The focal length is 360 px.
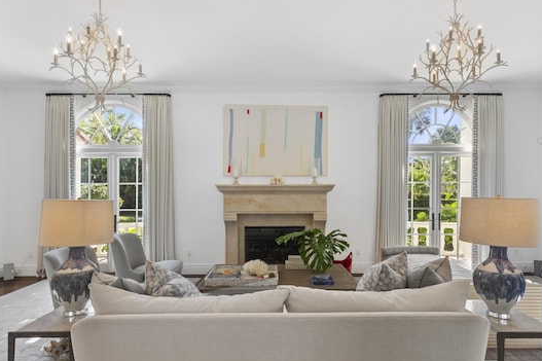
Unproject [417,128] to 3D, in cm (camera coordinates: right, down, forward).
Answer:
(256, -91, 633)

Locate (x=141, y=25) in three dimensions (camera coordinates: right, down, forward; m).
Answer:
(-1.42, -1.69, 4.02)

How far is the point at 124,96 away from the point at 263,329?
5638 mm

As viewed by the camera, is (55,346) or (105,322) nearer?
(105,322)

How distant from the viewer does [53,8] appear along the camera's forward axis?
3661 mm

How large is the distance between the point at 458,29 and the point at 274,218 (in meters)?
3.64

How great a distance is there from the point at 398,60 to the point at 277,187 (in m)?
2.54

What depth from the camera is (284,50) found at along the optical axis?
469 centimetres

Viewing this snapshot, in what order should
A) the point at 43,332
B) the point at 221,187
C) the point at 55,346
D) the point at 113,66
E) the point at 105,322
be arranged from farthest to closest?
the point at 221,187
the point at 113,66
the point at 55,346
the point at 43,332
the point at 105,322

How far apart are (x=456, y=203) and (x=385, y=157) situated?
5.08 ft

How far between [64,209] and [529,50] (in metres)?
5.56

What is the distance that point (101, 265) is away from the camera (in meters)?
6.21

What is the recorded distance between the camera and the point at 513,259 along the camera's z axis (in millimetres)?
6020

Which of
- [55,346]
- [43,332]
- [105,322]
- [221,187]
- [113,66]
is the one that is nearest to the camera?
[105,322]

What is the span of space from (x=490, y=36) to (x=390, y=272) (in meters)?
3.49

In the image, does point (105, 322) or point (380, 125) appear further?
point (380, 125)

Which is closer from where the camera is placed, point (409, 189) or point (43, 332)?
point (43, 332)

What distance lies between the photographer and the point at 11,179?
609 cm

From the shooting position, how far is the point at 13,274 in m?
5.80

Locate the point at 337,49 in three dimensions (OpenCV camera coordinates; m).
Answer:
(0.85, -1.66, 4.65)

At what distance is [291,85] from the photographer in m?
6.04

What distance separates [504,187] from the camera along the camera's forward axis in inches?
237

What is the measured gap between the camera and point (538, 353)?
299 cm
